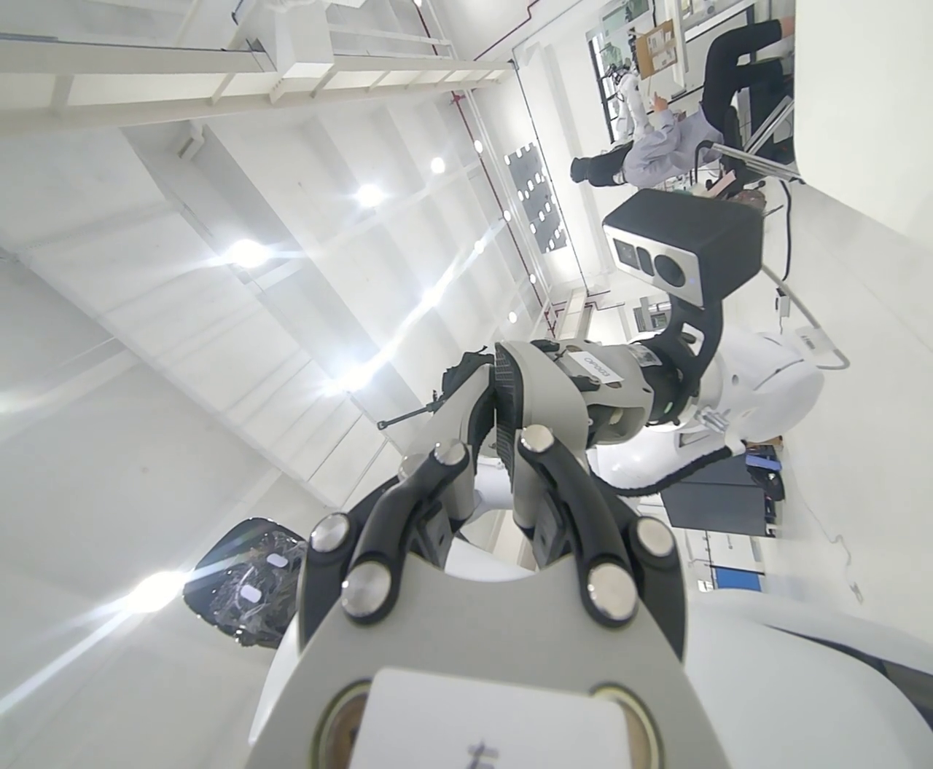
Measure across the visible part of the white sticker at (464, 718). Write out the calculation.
Real span ≈ 3.5 cm
Endpoints: (363, 718), (624, 718)
Span in the image = 624 - 363 = 261 px
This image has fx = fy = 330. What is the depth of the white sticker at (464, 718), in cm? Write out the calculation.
Depth = focal length * real span / span in the image = 330 * 3.5 / 261 = 4.4 cm
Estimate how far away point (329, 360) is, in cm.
529.1
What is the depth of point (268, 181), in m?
4.562
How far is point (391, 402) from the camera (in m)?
5.859
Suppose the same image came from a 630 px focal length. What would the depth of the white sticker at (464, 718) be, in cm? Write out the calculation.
Depth = focal length * real span / span in the image = 630 * 3.5 / 261 = 8.4 cm
